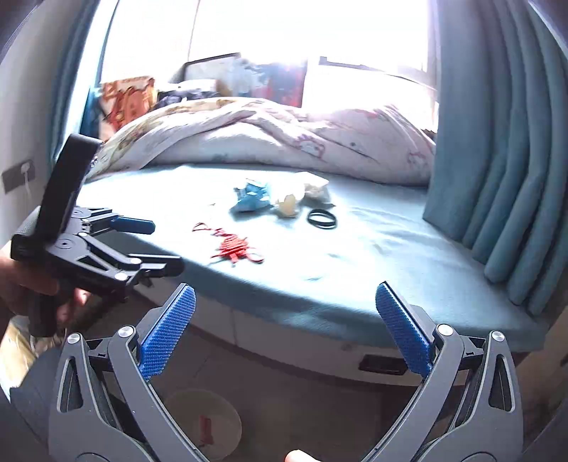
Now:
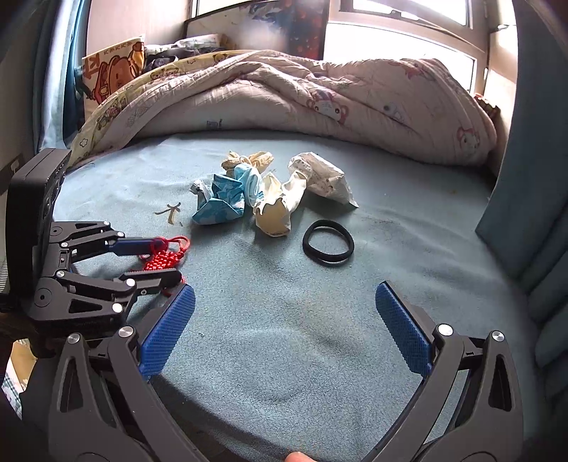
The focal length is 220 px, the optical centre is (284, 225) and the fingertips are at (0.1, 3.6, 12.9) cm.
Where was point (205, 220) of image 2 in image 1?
[243, 207]
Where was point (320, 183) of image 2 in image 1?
[312, 190]
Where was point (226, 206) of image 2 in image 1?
[257, 199]
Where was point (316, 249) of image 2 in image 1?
[315, 220]
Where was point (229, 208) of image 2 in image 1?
[259, 200]
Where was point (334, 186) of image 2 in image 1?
[322, 190]
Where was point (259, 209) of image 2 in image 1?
[279, 200]
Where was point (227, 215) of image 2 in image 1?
[256, 205]
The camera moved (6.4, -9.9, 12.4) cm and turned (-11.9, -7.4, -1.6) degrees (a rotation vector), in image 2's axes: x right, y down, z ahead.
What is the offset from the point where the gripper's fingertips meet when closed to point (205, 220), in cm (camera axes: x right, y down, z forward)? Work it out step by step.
In image 1: (243, 207)
Lens distortion: small
Without the rotation = (243, 207) rotated by (11.9, 7.4, 1.6) degrees = (272, 159)
Parallax in x = 272 - 205 = 67 px
Pixels from centre = 272 - 284 = -12 px
Depth = (focal length * move right - pixels from centre * move ahead) / parallax = (220 * 6.4 - (-12) * 12.4) / 67 = (1408 - (-148.8)) / 67 = 1556.8 / 67 = 23.2 cm
Right of the camera ~ -8.8 cm
Down from the camera ~ -0.5 cm
Offset = (right, down, depth) - fingertips = (-8.8, -0.5, 23.2) - (0.1, 3.6, 12.9) = (-8.9, -4.1, 10.3) cm
If I closed now, would that point be between the fingertips? no
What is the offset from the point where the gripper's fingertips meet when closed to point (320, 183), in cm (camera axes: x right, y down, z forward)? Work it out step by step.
In image 1: (312, 190)
Lens distortion: small
Without the rotation = (312, 190) rotated by (11.9, 7.4, 1.6) degrees = (346, 140)
Parallax in y = 140 - 183 = -43 px
Pixels from centre = 140 - 225 = -85 px
Depth = (focal length * move down - pixels from centre * move ahead) / parallax = (220 * (-9.9) - (-85) * 12.4) / (-43) = (-2178 - (-1054)) / (-43) = -1124 / (-43) = 26.1 cm
Right of the camera = (x - centre x) * depth / focal length = (320 - 284) * 26.1 / 220 = 4.3 cm
Down from the camera = (y - centre y) * depth / focal length = (183 - 225) * 26.1 / 220 = -5.0 cm
Offset = (right, down, depth) - fingertips = (4.3, -5.0, 26.1) - (0.1, 3.6, 12.9) = (4.2, -8.6, 13.2) cm
If I closed now, would that point be between the fingertips? no
